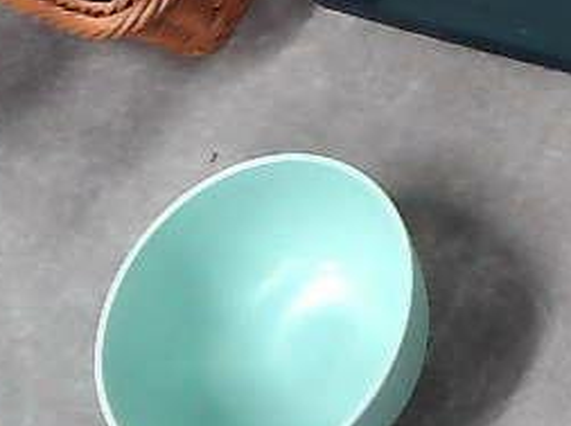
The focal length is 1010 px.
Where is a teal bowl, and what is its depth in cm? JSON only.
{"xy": [267, 316], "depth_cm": 39.1}
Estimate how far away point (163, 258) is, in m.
0.369
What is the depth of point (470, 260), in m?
0.375
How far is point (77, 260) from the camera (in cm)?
45.5
